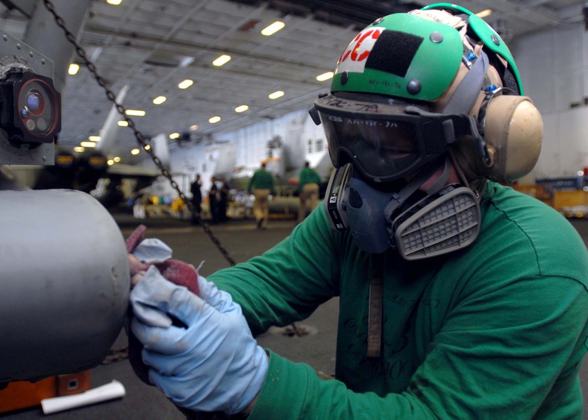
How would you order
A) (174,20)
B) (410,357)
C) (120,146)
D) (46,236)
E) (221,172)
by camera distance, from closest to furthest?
1. (46,236)
2. (410,357)
3. (174,20)
4. (221,172)
5. (120,146)

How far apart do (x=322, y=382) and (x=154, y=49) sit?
14506 millimetres

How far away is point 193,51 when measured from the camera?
1373 centimetres

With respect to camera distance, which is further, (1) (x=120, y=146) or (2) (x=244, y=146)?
(1) (x=120, y=146)

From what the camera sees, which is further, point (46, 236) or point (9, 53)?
point (9, 53)

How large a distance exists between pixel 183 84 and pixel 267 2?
27.0 feet

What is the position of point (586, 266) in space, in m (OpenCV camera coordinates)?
(0.54, 0.10, 0.80)

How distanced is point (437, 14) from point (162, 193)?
32.3 meters

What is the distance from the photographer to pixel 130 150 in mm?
30719

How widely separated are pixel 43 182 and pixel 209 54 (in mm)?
6278

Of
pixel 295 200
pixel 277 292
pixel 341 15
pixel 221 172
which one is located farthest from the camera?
pixel 221 172

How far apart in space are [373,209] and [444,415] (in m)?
0.42

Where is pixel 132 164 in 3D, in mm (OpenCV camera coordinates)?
(-11799, -3319, 31844)

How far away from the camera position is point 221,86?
59.0 feet

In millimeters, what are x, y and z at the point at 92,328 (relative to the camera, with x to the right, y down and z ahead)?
(-291, 170, 629)

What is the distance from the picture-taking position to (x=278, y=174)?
59.5ft

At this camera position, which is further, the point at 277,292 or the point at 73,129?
the point at 73,129

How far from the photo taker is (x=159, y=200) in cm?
2984

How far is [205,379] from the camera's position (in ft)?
2.16

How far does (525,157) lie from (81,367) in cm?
89

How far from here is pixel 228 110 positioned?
22531mm

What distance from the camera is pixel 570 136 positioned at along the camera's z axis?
1331 cm

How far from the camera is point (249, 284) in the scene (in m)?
1.14
